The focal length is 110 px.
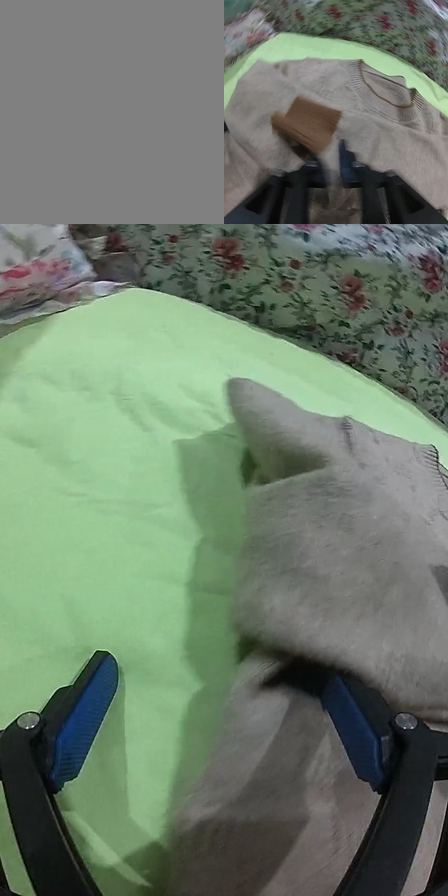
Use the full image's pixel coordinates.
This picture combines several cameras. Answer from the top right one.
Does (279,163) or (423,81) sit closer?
(279,163)

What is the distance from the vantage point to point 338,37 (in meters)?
0.295

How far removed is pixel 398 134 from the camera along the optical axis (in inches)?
5.81

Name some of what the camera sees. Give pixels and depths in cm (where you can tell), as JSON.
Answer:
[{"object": "beige knit sweater", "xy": [379, 122], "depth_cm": 15.5}, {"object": "brown cuff", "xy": [310, 120]}, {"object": "green sheet", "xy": [317, 45], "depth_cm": 26.4}]

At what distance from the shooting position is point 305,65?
0.700ft

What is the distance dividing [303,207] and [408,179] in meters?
0.154

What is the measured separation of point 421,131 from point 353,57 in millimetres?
215

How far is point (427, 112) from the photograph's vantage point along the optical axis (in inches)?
6.22

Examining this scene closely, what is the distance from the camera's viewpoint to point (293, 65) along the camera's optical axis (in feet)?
0.682

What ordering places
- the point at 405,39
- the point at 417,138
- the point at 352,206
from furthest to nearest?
1. the point at 405,39
2. the point at 417,138
3. the point at 352,206

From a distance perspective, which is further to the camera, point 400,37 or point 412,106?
point 400,37

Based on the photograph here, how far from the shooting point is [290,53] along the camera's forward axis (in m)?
0.251

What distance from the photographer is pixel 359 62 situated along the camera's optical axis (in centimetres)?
20.4

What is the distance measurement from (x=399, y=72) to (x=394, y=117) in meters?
0.131

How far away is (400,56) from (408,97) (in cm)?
16.3

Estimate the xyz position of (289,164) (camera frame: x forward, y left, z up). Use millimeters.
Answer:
(121, 60, -67)

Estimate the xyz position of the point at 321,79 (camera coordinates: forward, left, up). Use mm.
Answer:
(194, 26, 61)

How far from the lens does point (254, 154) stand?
0.382 feet
